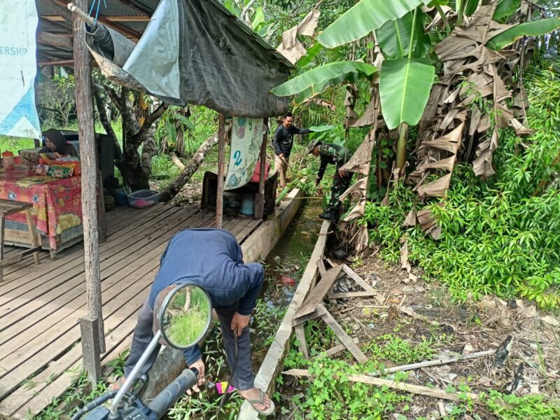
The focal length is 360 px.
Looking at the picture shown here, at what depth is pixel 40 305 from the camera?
3400 millimetres

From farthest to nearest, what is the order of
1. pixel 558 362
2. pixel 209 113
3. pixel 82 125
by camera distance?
pixel 209 113 > pixel 558 362 > pixel 82 125

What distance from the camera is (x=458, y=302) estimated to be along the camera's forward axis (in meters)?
4.07

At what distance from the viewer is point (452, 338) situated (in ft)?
11.8

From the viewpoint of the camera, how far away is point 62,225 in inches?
172

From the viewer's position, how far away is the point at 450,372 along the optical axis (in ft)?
10.5

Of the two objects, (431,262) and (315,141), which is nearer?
(431,262)

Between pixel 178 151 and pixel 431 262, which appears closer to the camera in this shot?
pixel 431 262

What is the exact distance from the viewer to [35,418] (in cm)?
229

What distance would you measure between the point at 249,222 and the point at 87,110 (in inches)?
159

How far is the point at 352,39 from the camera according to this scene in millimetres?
3910

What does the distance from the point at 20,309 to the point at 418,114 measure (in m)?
4.27

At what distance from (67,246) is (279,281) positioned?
2.90 meters

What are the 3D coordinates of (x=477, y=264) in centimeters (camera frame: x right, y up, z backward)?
(227, -63, -409)

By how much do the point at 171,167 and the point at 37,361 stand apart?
25.7ft

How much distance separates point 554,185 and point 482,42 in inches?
72.8

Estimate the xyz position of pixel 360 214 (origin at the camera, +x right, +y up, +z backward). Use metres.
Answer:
(1.12, -0.06, -4.99)

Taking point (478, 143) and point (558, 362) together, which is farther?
point (478, 143)

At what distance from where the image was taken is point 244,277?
211cm

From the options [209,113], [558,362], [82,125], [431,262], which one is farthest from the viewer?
[209,113]

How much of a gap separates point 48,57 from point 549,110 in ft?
26.7

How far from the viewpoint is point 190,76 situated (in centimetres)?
299

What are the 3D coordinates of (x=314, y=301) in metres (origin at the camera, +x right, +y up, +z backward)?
(0.36, -0.94, -3.68)
